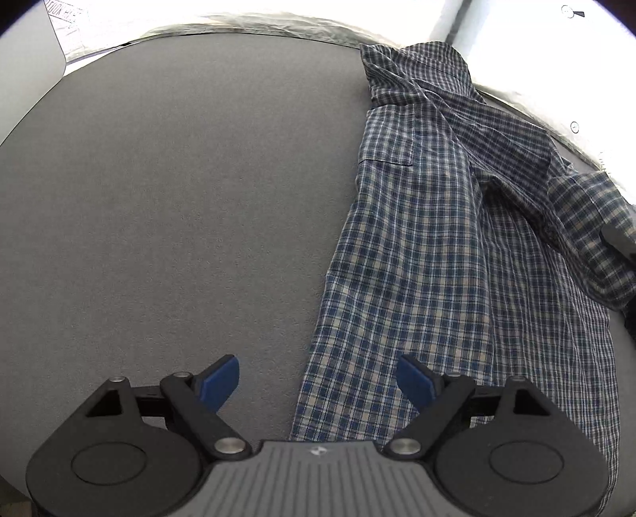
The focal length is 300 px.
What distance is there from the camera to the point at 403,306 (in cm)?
22.1

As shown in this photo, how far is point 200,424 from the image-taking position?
67mm

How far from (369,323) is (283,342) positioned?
64 mm

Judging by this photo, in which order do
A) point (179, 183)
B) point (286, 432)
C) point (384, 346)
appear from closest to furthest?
point (286, 432) < point (384, 346) < point (179, 183)

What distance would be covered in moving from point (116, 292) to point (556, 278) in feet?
1.497

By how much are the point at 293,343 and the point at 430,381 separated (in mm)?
117

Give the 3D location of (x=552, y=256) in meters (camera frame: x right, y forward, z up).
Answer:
(0.295, 0.282, 0.041)

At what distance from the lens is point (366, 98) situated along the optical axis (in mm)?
334

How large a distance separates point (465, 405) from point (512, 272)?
243 millimetres

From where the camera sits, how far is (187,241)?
22.0 centimetres

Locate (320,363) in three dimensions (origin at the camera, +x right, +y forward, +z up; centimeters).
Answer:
(0.3, 19.7, -5.1)

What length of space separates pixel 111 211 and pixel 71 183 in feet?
0.293

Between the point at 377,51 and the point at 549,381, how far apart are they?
47.3 centimetres

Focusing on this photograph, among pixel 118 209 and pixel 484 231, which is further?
pixel 484 231

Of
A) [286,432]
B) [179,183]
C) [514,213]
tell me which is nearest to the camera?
[286,432]

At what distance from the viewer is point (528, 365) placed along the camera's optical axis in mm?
225

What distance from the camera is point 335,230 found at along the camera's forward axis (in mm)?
241

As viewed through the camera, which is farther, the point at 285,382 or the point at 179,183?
the point at 179,183

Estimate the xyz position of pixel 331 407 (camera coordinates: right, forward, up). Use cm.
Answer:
(1.0, 18.7, -7.9)

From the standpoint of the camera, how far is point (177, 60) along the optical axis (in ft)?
1.098

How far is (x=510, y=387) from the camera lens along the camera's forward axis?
0.079 metres

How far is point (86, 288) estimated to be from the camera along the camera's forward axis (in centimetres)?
19.1
